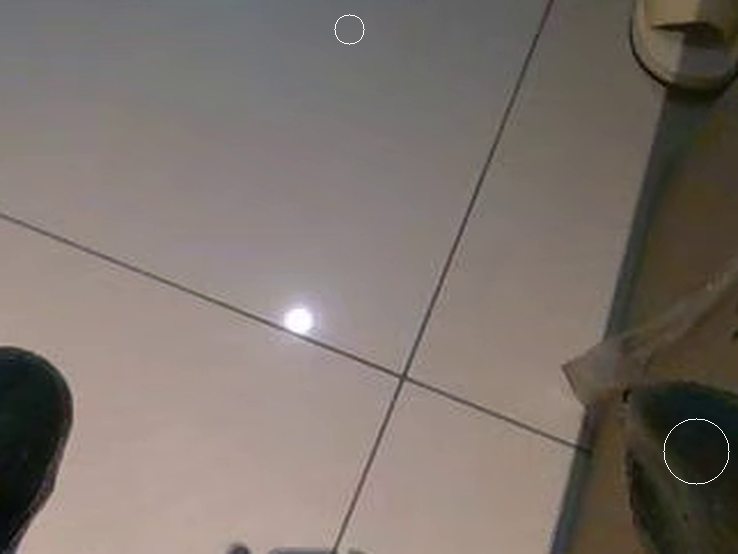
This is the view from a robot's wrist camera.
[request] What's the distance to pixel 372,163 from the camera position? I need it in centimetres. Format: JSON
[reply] {"estimate_cm": 89.8}
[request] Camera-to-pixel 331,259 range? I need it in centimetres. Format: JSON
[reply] {"estimate_cm": 85.2}
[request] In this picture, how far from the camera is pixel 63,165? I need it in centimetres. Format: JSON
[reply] {"estimate_cm": 85.6}
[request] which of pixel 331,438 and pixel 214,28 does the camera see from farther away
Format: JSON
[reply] {"estimate": "pixel 214,28"}
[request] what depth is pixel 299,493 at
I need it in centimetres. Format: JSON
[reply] {"estimate_cm": 76.1}
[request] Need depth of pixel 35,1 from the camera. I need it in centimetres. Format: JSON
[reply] {"estimate_cm": 92.3}
